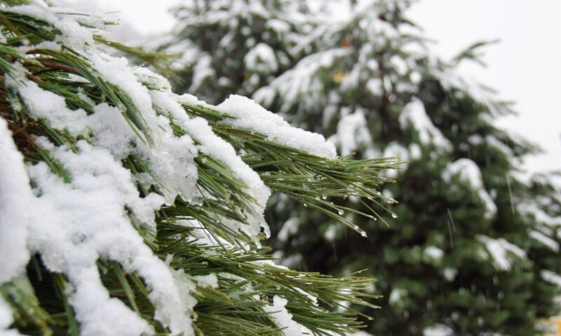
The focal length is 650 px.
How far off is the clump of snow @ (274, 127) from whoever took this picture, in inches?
Maybe 18.4 inches.
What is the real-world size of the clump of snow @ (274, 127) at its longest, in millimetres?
Looks like 90 millimetres.
